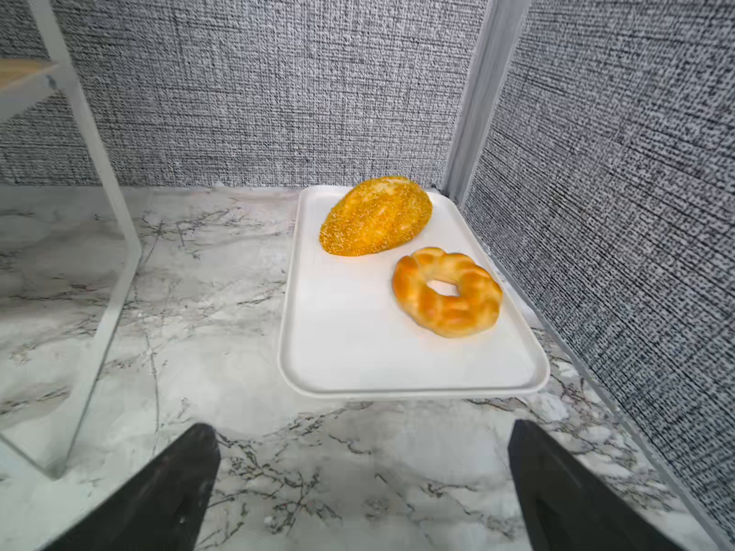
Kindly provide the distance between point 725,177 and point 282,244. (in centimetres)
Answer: 38.8
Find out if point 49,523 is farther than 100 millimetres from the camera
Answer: Yes
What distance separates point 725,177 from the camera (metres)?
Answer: 0.230
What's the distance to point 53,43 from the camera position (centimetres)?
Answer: 20.5
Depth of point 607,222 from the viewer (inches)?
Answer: 12.4
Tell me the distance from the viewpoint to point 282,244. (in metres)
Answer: 0.359
